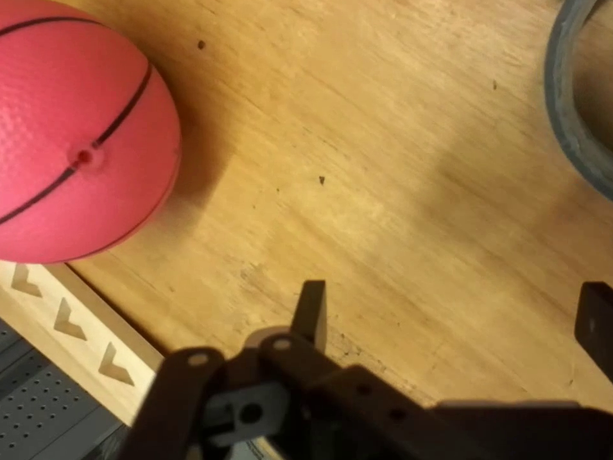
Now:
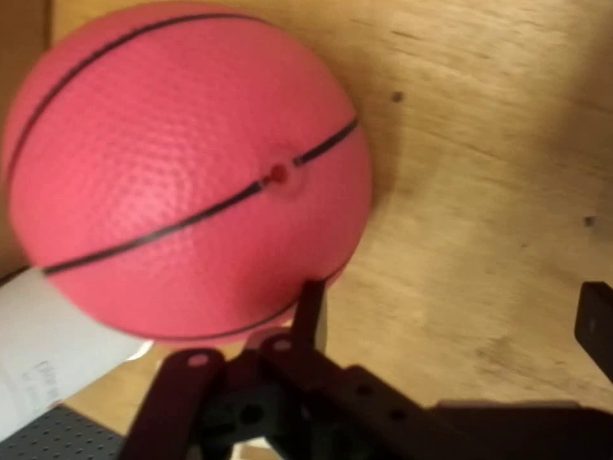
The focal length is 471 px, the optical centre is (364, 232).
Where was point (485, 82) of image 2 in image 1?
[260, 48]
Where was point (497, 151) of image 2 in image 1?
[265, 106]
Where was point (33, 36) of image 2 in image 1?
out of view
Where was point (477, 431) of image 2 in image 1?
on the gripper
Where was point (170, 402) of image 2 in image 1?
on the gripper
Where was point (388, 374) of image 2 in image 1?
[178, 281]
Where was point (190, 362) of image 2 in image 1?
on the gripper
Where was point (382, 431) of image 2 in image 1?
on the gripper
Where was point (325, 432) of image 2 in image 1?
on the gripper
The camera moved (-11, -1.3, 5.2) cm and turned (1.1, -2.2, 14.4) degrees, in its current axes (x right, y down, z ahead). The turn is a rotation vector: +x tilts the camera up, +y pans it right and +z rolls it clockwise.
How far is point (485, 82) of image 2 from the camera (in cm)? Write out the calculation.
In image 1: (260, 48)
Lens distortion: small
Corrected for the turn = (260, 48) rotated by (-1.1, 2.2, -14.4) degrees = (239, 89)
Disparity in x = 239 - 485 = -246 px
Pixels from centre = 239 - 364 = -125 px
Depth = (focal length * move right - pixels from centre * move ahead) / disparity = (471 * (-11) - (-125) * 5.2) / (-246) = (-5181 - (-650)) / (-246) = -4531 / (-246) = 18.4 cm
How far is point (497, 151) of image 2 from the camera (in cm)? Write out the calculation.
In image 1: (265, 106)
Lens distortion: small
Corrected for the turn = (265, 106) rotated by (-1.1, 2.2, -14.4) degrees = (257, 142)
Disparity in x = 257 - 497 = -240 px
Pixels from centre = 257 - 364 = -107 px
Depth = (focal length * move right - pixels from centre * move ahead) / disparity = (471 * (-11) - (-107) * 5.2) / (-240) = (-5181 - (-556.4)) / (-240) = -4624.6 / (-240) = 19.3 cm
